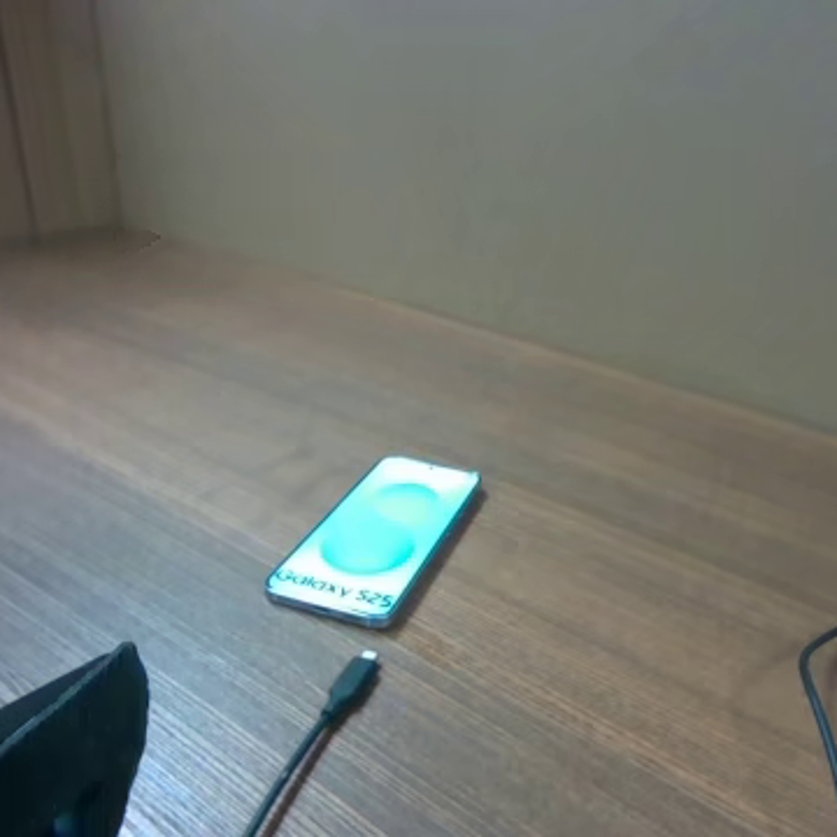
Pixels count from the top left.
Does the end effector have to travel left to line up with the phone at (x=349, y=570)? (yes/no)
yes
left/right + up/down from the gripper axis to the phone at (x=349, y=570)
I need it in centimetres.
Move 8.4 cm to the left and 15.9 cm down.
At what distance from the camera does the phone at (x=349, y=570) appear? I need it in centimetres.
Roughly 38.2 cm from the viewpoint.
